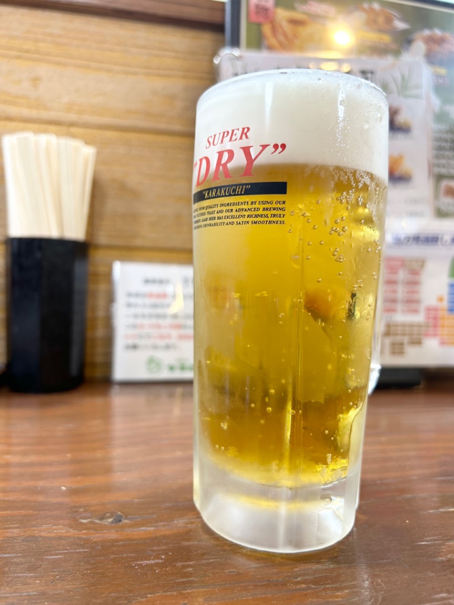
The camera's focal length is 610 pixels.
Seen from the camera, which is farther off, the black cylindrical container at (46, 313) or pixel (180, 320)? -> pixel (180, 320)
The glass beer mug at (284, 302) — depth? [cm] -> ~22.8 centimetres
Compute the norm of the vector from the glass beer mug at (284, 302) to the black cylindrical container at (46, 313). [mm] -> ~283 millimetres
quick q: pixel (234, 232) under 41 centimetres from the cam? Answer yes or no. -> yes
